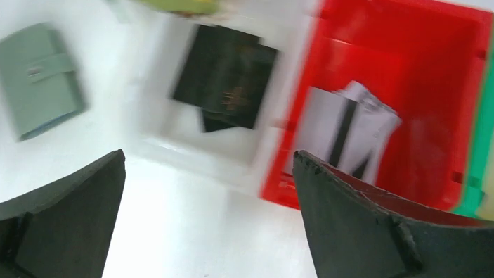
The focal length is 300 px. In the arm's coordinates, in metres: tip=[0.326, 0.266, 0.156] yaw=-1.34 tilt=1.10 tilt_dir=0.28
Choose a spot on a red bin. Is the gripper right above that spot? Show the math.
Red bin: at (399, 41)
Going straight down, the gripper lands at: (225, 171)
Error right in the image: about 0.159 m
Error up in the image: about 0.110 m
Image right, in the arm's axes = (cos(yaw), sin(yaw)) = (cos(-1.34), sin(-1.34)) = (0.229, -0.973)
Image up, in the arm's axes = (-sin(yaw), cos(yaw)) = (0.973, 0.229)
Move = error right * image right + error up * image up = 0.159 * (0.229, -0.973) + 0.110 * (0.973, 0.229) = (0.143, -0.130) m
New position = tip + move = (0.326, 0.266) + (0.143, -0.130) = (0.469, 0.136) m
Distance to move = sqrt(0.143^2 + (-0.130)^2) = 0.193 m
Lined up (within 0.02 m)? 0.193 >= 0.02, so no
